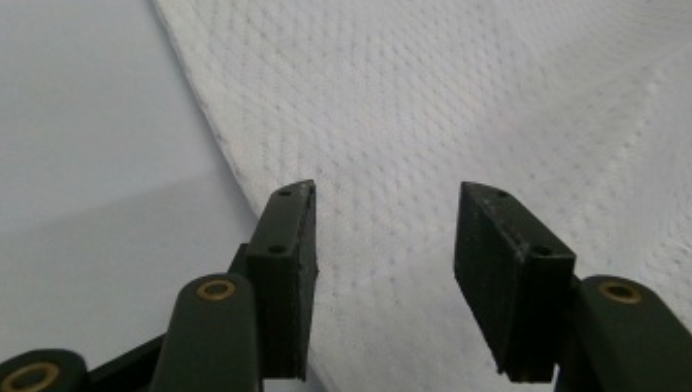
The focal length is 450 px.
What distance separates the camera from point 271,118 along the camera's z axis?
152 mm

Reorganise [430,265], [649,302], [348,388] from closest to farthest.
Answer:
1. [649,302]
2. [348,388]
3. [430,265]

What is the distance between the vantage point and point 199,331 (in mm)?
62

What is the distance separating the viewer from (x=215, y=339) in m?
0.060

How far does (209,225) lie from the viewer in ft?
0.425

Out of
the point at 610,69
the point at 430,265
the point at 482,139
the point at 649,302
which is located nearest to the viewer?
the point at 649,302

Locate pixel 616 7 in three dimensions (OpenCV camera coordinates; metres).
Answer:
(0.154, -0.107, 0.258)

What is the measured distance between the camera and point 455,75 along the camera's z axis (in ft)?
0.632

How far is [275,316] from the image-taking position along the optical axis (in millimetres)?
77

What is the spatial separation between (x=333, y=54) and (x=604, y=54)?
0.155 meters

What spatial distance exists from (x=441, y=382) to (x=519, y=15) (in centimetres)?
18.1

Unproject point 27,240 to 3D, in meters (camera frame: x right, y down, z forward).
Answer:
(-0.082, 0.011, 0.114)

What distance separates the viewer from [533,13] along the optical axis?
228 mm

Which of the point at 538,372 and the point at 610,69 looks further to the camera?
the point at 610,69

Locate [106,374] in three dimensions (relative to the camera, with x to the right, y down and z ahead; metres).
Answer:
(-0.034, 0.025, 0.062)

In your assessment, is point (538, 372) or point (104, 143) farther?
point (104, 143)

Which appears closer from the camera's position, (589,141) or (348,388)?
(348,388)

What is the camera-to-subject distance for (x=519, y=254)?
7.6cm

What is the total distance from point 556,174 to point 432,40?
7.7 centimetres

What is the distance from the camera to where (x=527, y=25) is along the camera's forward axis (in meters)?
0.223

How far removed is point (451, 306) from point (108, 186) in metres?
0.107

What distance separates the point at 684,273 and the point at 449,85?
0.133 meters

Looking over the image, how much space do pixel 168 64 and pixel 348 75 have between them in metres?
0.063
